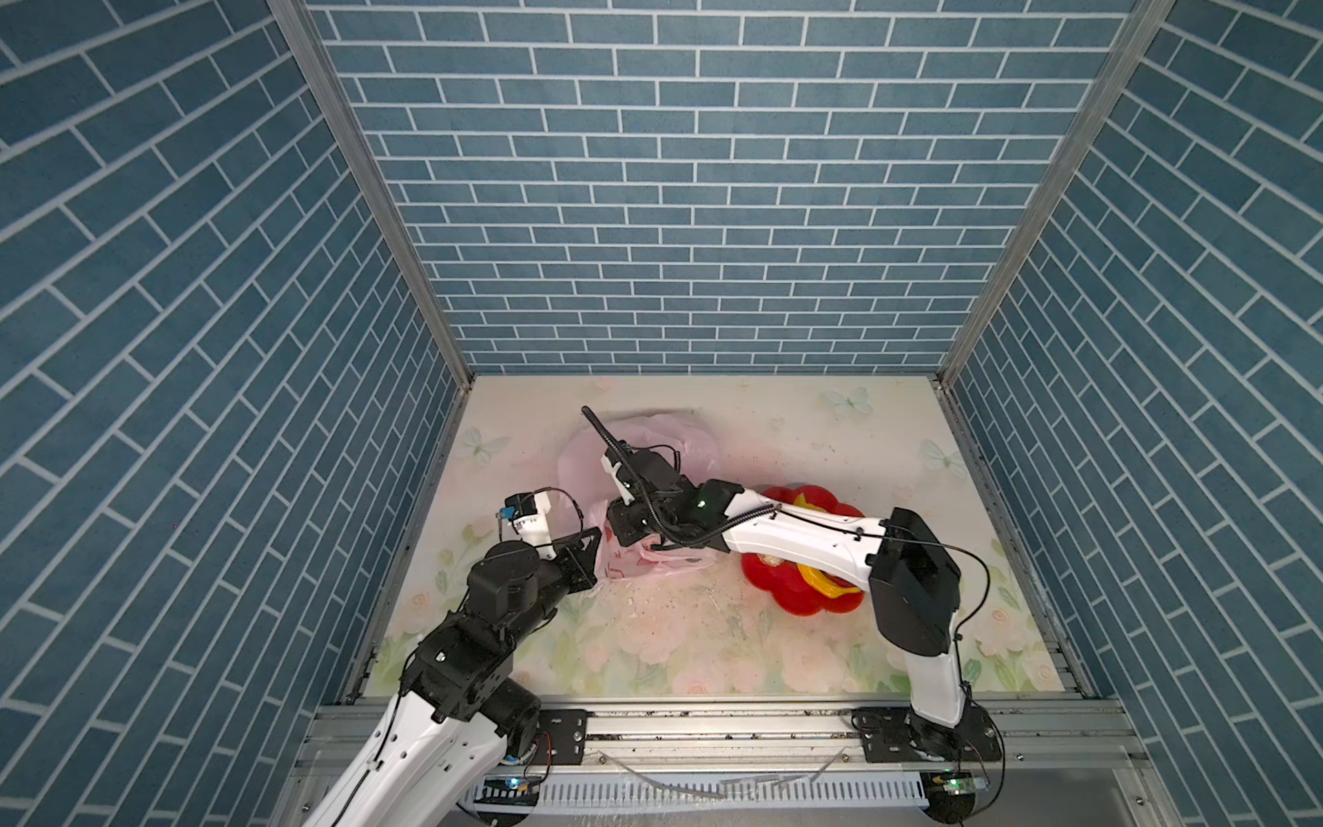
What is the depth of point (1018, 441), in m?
1.019
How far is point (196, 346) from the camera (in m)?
0.581
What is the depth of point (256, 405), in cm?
66.1
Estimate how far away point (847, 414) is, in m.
1.174
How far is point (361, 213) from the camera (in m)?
0.885
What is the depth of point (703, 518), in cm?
62.4
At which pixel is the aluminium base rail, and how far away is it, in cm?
(793, 746), 75.1 cm
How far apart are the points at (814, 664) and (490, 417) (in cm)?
83.9
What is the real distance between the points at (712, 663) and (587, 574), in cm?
32.3
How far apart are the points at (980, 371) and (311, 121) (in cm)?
133.8
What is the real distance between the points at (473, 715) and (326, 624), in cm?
43.5
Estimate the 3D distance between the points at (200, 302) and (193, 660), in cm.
41.0
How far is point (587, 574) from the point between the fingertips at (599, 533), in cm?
10.8
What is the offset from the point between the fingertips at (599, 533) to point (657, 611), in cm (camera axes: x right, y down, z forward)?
7.5, 16.6, 13.9
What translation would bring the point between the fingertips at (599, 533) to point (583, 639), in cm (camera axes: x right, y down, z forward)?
-4.5, 20.2, 11.0
